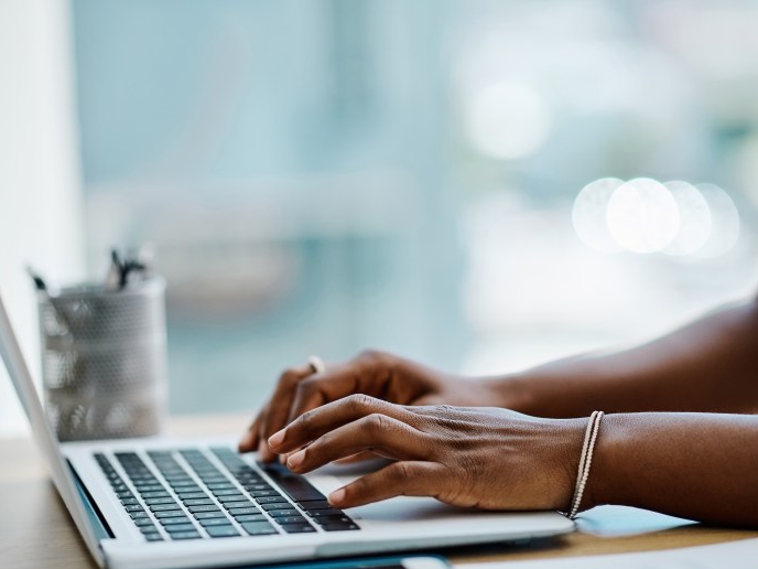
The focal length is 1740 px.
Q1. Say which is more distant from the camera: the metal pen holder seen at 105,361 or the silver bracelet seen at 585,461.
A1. the metal pen holder

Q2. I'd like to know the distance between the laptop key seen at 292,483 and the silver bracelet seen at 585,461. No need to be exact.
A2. 15 cm

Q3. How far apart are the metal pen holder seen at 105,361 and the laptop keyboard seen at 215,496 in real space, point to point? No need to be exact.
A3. 25 cm

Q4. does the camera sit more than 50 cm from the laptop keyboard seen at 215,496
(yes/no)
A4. yes

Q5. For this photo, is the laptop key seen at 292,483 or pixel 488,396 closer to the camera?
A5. the laptop key seen at 292,483

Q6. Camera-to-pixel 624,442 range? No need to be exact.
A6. 84 cm

